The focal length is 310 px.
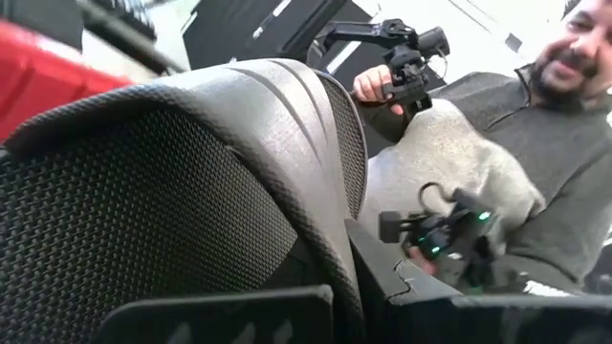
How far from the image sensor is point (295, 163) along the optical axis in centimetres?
6.7

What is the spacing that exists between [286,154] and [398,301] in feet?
0.118

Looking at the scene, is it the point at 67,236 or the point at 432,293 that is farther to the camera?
the point at 67,236

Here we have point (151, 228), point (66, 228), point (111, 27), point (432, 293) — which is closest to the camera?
point (432, 293)

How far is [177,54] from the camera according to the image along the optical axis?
843mm

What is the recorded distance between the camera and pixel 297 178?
0.065 m

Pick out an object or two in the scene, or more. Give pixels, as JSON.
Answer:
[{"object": "grey sweater", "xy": [478, 182]}]

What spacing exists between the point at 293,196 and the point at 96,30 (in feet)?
2.764

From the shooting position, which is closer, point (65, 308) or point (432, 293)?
point (432, 293)

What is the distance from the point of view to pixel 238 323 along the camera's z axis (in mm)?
36

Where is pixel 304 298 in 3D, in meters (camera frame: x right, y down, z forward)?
(0.000, 0.014, 0.036)

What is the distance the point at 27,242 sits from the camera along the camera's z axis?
85 mm

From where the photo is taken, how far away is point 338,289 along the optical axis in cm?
6.4

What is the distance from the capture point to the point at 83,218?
94mm

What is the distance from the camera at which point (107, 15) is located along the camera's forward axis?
2.251 ft

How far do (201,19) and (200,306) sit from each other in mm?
3639

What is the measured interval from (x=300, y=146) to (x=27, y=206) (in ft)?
0.249

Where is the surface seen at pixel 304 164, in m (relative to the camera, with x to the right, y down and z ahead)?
(-0.001, -0.002, 0.073)
